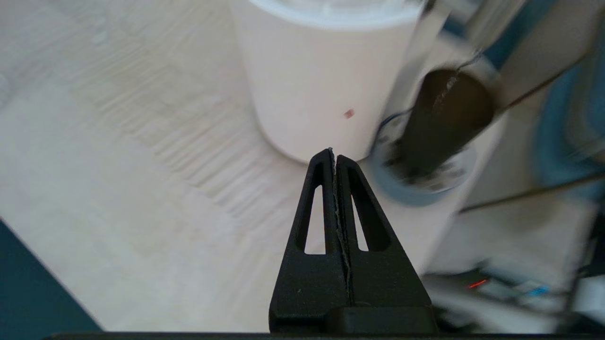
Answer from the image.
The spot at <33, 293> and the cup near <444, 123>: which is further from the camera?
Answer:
the spot at <33, 293>
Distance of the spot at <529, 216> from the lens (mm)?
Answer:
1187mm
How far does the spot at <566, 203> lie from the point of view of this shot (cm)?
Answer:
121.6cm
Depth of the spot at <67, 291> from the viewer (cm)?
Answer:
37.3cm
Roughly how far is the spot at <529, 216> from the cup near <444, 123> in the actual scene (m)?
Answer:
1.204m
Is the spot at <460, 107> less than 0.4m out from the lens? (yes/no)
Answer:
yes
